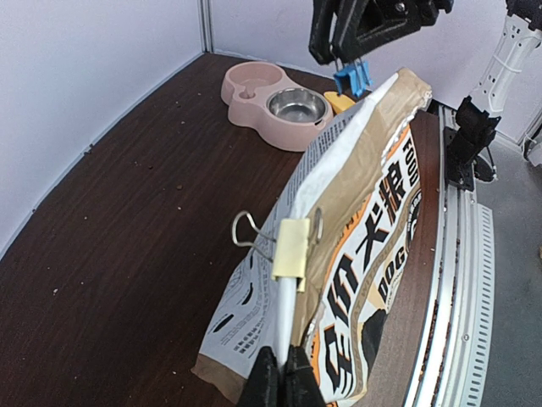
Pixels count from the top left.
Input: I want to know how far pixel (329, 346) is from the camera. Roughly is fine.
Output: 13cm
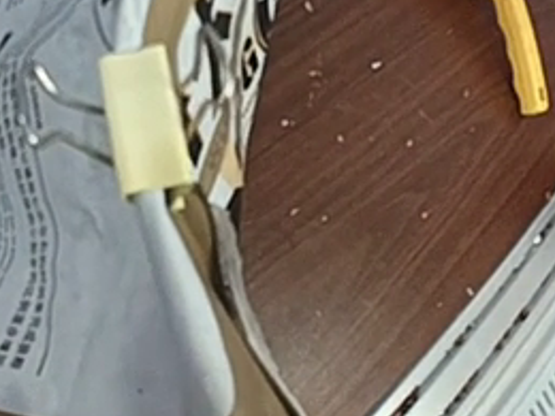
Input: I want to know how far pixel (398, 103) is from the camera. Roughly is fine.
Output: 54cm
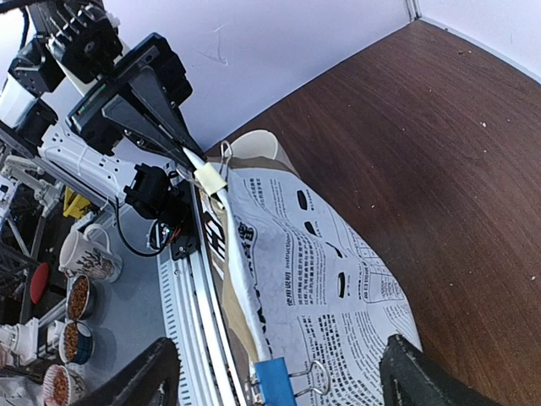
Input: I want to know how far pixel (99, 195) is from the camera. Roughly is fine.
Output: 71cm
